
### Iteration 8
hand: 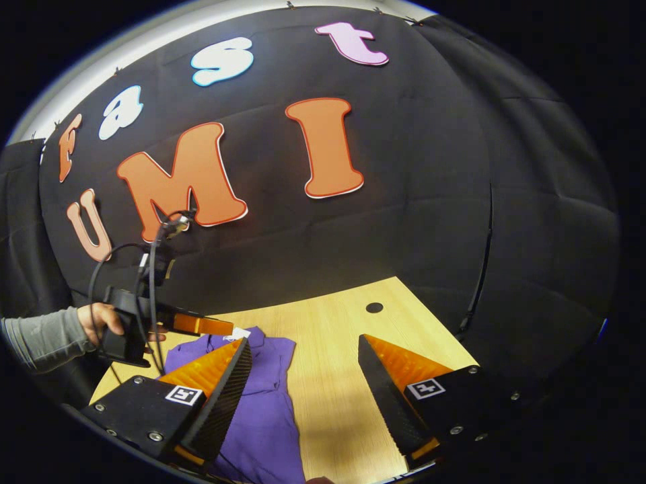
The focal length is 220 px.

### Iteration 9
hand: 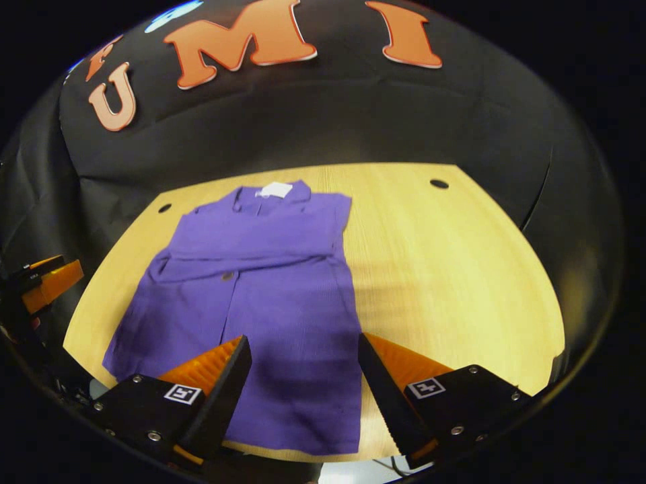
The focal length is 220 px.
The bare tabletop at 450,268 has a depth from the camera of 30.1 centimeters.
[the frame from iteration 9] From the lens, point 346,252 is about 34.5 centimeters away.
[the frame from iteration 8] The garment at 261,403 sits 31.9 centimeters from the camera.
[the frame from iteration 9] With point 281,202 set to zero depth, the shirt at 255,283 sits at -17.5 centimeters.
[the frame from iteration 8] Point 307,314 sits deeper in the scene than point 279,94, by 25.4 centimeters.
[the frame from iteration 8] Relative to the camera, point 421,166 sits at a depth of 56.8 centimeters.
